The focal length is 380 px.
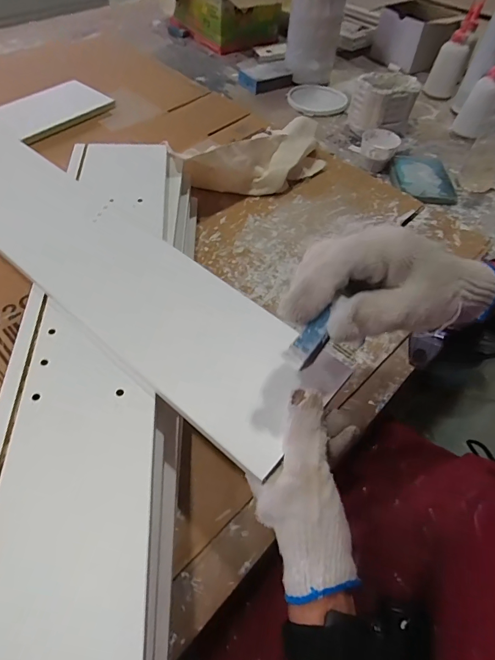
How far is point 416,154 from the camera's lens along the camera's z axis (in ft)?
2.46

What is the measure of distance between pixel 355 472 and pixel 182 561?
0.706 ft

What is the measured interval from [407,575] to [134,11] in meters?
1.25

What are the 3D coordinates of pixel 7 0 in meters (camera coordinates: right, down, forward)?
(-0.812, -1.110, 1.345)

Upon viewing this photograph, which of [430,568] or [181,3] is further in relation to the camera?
[181,3]

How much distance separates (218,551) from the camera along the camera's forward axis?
317mm

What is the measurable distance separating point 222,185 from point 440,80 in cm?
69.6

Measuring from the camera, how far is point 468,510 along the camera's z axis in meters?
0.27

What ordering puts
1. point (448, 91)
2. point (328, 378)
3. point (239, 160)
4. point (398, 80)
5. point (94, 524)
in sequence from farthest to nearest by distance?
point (448, 91)
point (398, 80)
point (239, 160)
point (328, 378)
point (94, 524)

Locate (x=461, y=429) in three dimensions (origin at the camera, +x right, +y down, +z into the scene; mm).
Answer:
(690, 326, 1221)

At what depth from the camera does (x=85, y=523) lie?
0.822ft

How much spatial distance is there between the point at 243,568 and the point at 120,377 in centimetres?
19.0

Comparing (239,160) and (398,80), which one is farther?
(398,80)

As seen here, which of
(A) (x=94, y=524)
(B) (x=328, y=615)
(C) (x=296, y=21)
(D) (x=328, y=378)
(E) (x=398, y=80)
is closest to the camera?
(B) (x=328, y=615)

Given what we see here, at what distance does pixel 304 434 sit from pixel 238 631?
23.5cm

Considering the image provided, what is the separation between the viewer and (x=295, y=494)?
0.25 metres

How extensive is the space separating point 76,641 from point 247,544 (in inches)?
5.90

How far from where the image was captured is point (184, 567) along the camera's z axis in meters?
0.30

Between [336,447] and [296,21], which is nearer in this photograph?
[336,447]

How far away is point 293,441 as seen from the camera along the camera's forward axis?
262 mm

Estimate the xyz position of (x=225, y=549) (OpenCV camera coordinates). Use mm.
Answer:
(-19, 190, 318)

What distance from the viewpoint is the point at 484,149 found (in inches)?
25.75

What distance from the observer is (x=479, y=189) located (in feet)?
2.24
